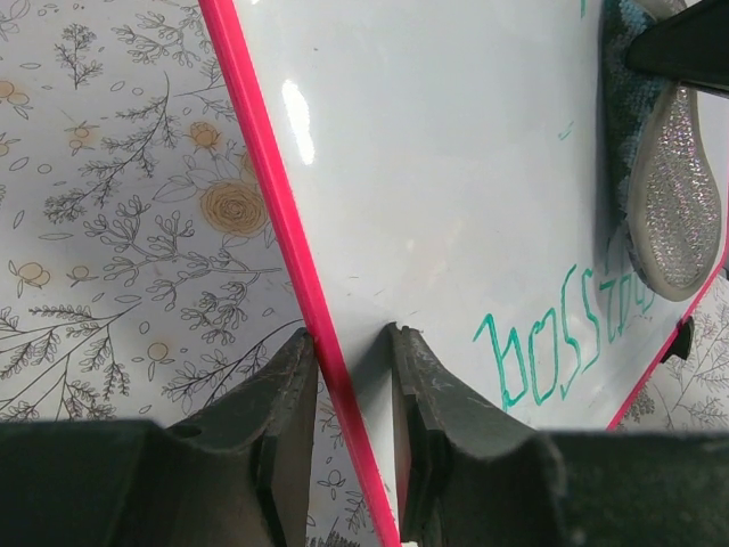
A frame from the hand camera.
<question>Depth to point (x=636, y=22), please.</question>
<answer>0.204 m.</answer>
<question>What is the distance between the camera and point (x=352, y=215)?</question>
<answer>0.127 m.</answer>
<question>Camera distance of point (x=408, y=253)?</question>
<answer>0.142 m.</answer>
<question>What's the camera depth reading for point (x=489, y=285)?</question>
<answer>0.171 m.</answer>
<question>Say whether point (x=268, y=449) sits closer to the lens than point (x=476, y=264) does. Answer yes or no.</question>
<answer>Yes.</answer>
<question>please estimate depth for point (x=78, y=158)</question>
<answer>0.266 m.</answer>
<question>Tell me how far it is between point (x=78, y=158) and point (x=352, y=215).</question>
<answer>0.212 m.</answer>
